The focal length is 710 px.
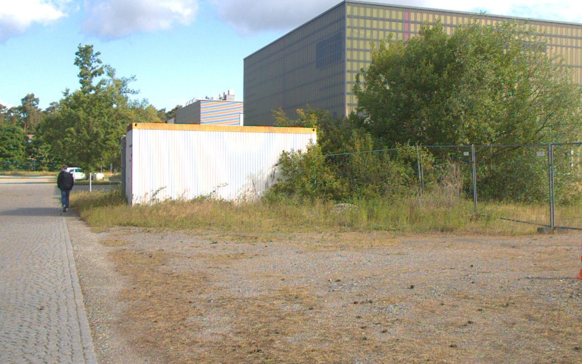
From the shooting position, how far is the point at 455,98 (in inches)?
936

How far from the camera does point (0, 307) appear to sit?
26.2ft

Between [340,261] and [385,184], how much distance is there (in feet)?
39.2

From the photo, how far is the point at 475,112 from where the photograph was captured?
24107mm

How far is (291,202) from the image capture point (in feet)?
71.3

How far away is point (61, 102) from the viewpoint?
7393 centimetres

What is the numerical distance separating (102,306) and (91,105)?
2848 inches

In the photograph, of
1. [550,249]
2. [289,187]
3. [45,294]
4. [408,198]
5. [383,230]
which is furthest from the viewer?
[289,187]

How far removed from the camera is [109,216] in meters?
19.6

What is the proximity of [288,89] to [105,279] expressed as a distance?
1588 inches

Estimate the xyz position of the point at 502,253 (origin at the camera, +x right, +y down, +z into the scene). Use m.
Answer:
(3.70, 1.19, 12.28)

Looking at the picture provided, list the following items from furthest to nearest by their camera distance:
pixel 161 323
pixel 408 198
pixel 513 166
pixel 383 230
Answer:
pixel 513 166
pixel 408 198
pixel 383 230
pixel 161 323

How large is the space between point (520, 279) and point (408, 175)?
14.2 meters

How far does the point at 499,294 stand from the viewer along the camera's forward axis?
851 centimetres

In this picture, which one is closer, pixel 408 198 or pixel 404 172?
pixel 408 198

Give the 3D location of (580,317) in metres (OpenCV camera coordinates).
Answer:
(2.90, 1.29, 7.00)

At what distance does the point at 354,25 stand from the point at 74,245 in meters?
28.5

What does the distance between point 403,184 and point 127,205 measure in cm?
894

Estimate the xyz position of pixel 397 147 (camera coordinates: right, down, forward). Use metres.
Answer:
(3.91, -1.21, 25.85)

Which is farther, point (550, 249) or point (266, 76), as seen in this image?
point (266, 76)

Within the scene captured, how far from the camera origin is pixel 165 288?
30.3 feet

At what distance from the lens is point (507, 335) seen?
6.41 metres

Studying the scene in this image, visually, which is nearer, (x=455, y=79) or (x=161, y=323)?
(x=161, y=323)
